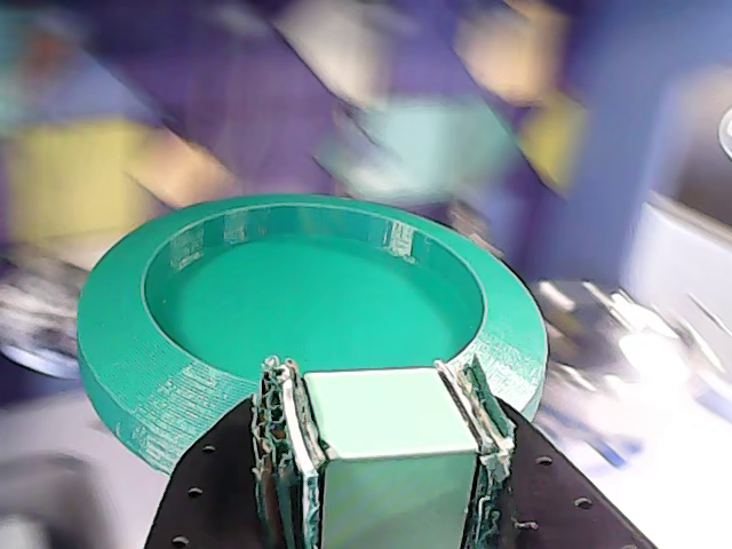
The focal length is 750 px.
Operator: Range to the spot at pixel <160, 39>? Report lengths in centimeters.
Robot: It's roughly 31.8 cm from the lens.
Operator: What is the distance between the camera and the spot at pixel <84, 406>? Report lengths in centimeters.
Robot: Approximately 35.7 cm.
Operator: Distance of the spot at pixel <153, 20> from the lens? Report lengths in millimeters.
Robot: It's 313 mm away.
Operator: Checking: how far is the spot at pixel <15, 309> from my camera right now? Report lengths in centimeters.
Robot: Its depth is about 31.3 cm.
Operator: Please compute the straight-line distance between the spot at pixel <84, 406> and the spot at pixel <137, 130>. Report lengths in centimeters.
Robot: I'd say 13.7 cm.
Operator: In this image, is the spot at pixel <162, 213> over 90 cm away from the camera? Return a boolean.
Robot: False
